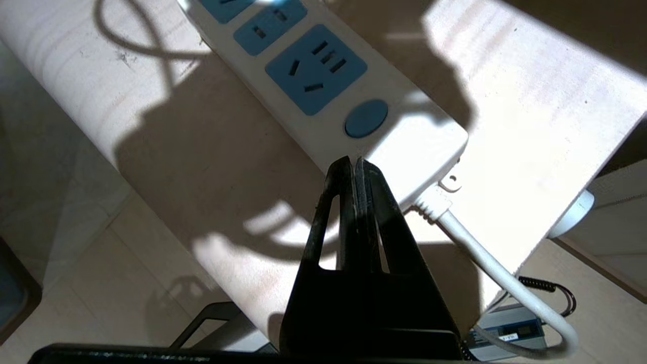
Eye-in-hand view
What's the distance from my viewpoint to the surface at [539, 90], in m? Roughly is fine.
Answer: 0.14 meters
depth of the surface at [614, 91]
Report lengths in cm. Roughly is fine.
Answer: 14 centimeters
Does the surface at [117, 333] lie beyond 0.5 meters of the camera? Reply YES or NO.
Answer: YES
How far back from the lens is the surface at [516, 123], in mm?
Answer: 146 millimeters
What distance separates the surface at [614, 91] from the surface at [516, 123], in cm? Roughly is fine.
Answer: 4 centimeters
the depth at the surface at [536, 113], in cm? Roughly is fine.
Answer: 14 centimeters
